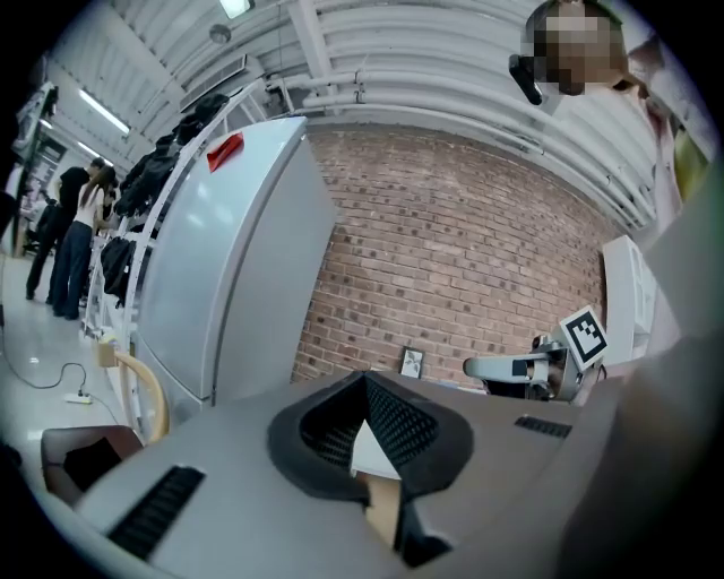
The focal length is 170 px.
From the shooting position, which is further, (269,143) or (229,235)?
(269,143)

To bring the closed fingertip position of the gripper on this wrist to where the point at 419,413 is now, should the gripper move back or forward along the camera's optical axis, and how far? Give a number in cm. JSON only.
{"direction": "back", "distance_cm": 4.9}

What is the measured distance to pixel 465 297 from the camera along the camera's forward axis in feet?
2.686

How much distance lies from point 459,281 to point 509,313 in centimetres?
35.3

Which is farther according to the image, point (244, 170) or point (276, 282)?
point (276, 282)

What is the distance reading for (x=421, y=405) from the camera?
64mm

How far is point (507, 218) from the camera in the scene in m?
0.850

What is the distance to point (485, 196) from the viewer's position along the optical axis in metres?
0.892

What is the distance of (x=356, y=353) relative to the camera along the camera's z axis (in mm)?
845

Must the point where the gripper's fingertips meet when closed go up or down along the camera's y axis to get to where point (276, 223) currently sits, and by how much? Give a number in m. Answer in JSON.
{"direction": "up", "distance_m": 0.252}

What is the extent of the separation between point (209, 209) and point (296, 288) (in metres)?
0.425

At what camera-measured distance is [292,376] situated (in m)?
0.863

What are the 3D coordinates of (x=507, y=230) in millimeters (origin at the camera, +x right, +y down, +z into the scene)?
(901, -366, 840)

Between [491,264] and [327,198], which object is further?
[491,264]

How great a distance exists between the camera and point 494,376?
159mm

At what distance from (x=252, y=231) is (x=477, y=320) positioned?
102.7 centimetres

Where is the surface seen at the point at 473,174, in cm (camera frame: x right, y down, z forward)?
(77.1, -79.2, 92.8)

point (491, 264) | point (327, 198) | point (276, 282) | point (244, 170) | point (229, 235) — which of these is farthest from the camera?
point (491, 264)

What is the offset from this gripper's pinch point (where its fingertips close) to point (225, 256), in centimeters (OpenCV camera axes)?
(-31.6, -12.8, 21.5)

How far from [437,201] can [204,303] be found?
1.171 metres

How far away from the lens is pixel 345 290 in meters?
0.907

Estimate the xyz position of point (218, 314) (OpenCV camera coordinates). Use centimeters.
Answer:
(-33.3, 6.1, 33.0)

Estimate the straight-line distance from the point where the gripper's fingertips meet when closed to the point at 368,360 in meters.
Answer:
0.786

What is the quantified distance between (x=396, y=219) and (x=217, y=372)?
3.388 ft

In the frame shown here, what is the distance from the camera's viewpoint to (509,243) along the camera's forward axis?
82.6 centimetres

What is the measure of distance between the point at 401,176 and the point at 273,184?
0.889 meters

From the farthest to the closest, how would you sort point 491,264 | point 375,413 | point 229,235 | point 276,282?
1. point 491,264
2. point 276,282
3. point 229,235
4. point 375,413
